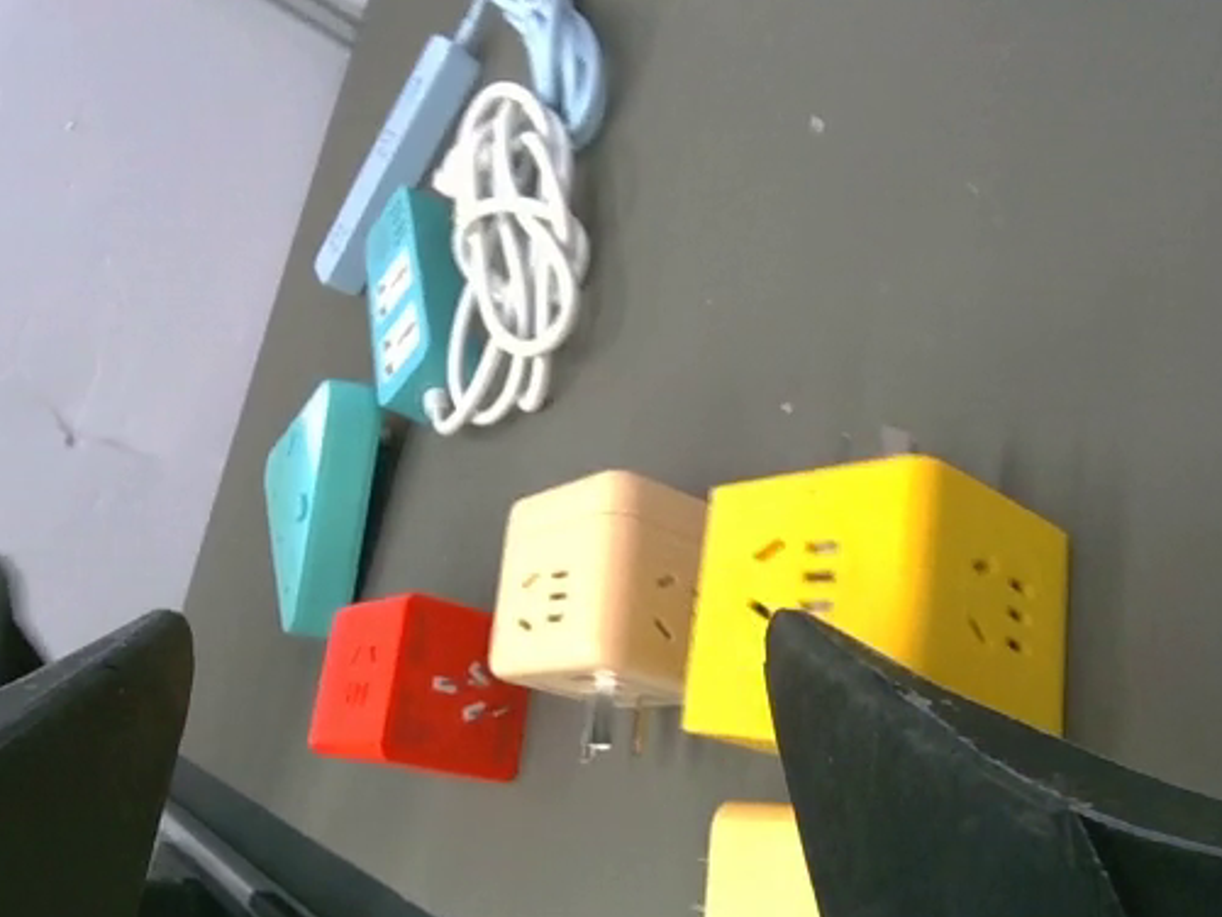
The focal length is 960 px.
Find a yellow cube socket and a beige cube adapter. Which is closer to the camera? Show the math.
Yellow cube socket: at (901, 549), depth: about 18.3 cm
Beige cube adapter: at (603, 549), depth: about 26.4 cm
Depths: 18.3 < 26.4
Answer: yellow cube socket
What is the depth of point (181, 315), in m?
0.846
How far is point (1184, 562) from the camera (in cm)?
19.6
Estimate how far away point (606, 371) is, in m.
0.388
